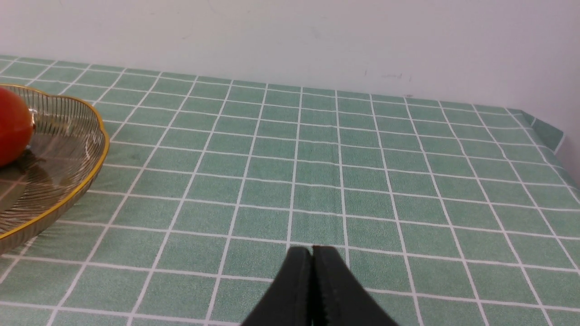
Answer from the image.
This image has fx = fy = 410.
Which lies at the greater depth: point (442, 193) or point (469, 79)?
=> point (469, 79)
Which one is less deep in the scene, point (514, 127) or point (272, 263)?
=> point (272, 263)
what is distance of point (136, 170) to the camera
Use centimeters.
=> ~39.4 centimeters
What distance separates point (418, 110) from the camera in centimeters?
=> ~56.4 centimeters
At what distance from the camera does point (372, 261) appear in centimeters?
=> ~33.3 centimeters
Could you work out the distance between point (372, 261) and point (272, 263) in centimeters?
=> ~8.1 centimeters
